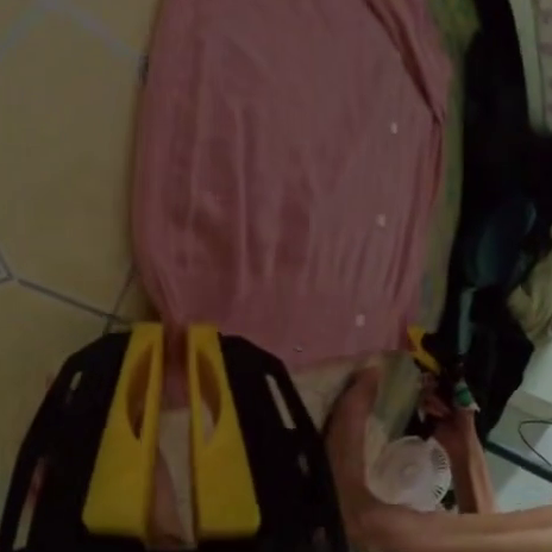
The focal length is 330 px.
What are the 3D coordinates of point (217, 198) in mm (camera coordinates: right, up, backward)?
(-33, 47, -196)

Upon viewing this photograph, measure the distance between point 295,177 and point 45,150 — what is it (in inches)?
6.83

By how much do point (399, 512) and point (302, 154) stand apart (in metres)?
0.376

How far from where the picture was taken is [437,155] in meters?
0.516

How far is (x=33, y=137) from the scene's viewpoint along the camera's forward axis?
0.114m

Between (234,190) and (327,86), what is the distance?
0.472 feet

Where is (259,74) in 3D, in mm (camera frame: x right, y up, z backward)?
(-4, 135, -206)

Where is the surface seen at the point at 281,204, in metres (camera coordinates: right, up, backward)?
(0.005, 0.052, -0.242)

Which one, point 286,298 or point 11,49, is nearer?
point 11,49

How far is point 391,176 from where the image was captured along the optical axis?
38.9cm

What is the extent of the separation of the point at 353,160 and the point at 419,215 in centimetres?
22.3

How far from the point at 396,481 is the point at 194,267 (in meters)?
0.735

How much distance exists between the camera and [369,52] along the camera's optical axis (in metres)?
0.315

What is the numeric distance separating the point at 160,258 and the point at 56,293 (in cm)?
5.8

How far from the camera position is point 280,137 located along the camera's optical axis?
23.0 cm

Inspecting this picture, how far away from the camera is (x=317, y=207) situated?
27.7cm

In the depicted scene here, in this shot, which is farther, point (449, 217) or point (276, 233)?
point (449, 217)

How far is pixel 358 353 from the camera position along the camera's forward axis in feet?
1.320

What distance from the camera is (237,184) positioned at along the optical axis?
0.677 ft

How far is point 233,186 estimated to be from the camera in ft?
0.670

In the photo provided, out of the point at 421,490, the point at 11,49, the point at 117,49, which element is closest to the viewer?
the point at 11,49

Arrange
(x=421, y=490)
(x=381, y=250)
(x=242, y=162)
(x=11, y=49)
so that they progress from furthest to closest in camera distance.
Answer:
(x=421, y=490), (x=381, y=250), (x=242, y=162), (x=11, y=49)

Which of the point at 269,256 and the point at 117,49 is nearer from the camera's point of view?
the point at 117,49
